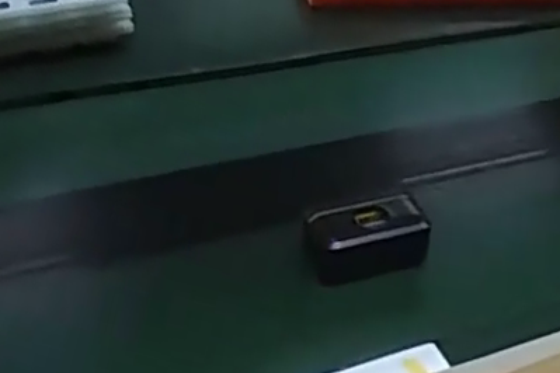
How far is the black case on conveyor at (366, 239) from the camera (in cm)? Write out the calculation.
Opposite edges: (307, 252), (430, 225)
Actual span ≈ 9.1 cm
Span in the image = sqrt((430 - 307)^2 + (252 - 225)^2) = 126 px
Focal length ≈ 840 px
Distance = focal length * actual span / span in the image = 840 * 9.1 / 126 = 60.7 cm
